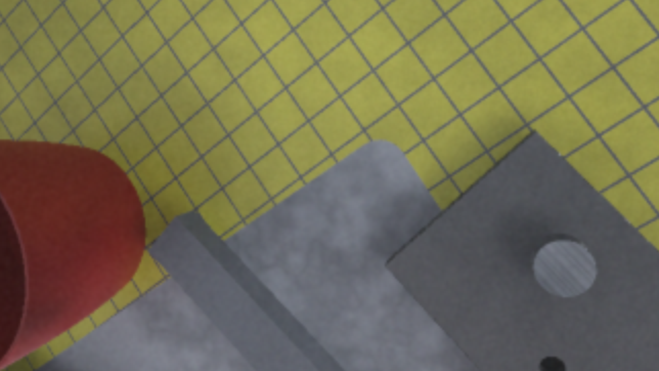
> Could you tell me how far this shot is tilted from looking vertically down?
~20°
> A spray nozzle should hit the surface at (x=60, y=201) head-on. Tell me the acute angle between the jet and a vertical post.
~88°
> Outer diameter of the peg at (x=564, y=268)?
~2 cm
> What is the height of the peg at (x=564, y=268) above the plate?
~1 cm
